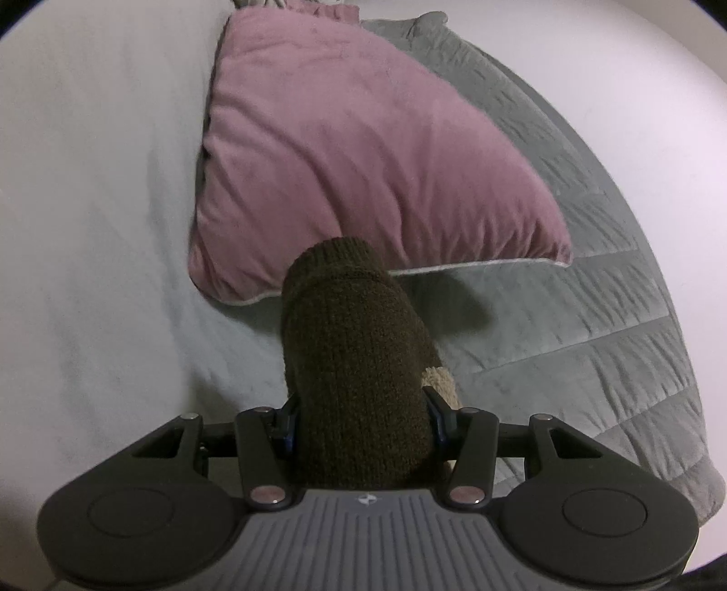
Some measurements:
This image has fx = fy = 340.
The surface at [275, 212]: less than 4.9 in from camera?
no
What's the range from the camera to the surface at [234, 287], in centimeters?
approx. 26.0 cm
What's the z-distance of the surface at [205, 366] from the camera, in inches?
approx. 8.7 in
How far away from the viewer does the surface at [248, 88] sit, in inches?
approx. 11.2 in
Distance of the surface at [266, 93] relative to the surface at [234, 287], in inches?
approx. 8.0 in
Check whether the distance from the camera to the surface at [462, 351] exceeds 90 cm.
no
